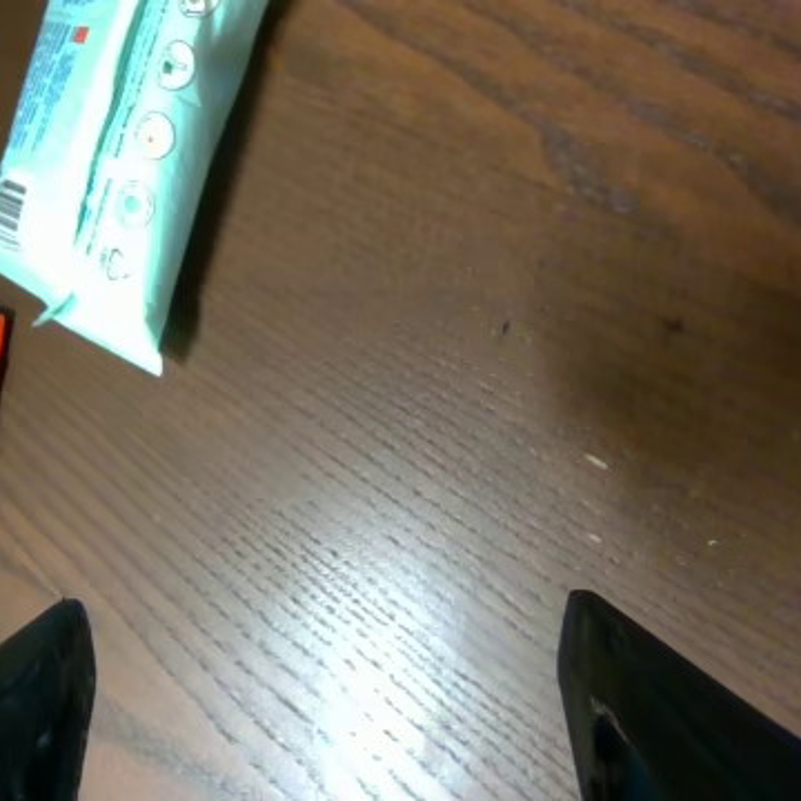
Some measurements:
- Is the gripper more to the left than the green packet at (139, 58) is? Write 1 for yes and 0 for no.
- 0
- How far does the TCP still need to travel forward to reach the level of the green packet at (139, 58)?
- About 0.150 m, forward only.
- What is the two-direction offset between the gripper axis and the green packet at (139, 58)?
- The gripper should go 0.050 m to the left and 0.074 m up.
